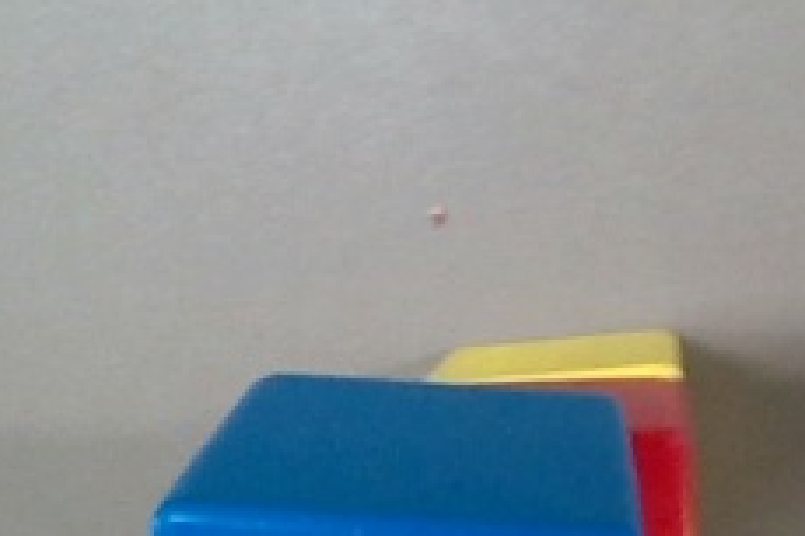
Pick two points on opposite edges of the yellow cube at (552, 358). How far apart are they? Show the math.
Actual size ≈ 5.2 cm
Edges: (442, 362), (680, 354)
Size in the image = √((680 - 442)² + (362 - 354)²) = 238 px
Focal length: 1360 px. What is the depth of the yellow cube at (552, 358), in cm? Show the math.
Depth = focal length · actual size / size in the image = 1360 · 5.2 / 238 = 29.7 cm
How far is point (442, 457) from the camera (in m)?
0.15
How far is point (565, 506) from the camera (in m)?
0.14
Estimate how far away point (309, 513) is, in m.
0.14
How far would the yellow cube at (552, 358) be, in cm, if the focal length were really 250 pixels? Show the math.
Depth = focal length · actual size / size in the image = 250 · 5.2 / 238 = 5.5 cm
